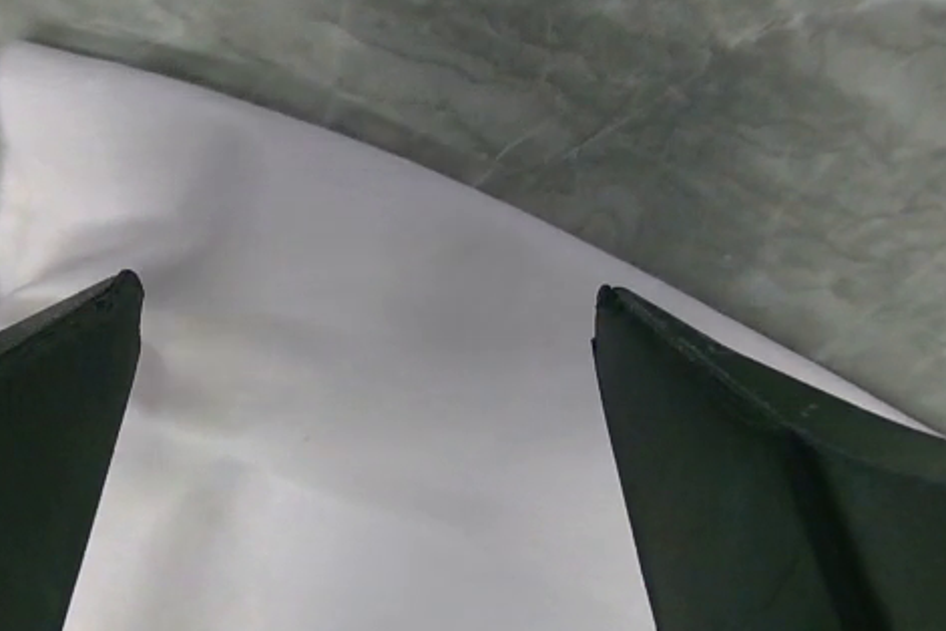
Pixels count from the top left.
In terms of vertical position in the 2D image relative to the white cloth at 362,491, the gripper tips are further up.
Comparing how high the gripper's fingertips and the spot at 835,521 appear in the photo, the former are higher.
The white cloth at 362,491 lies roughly 8.1 centimetres from the fingertips.
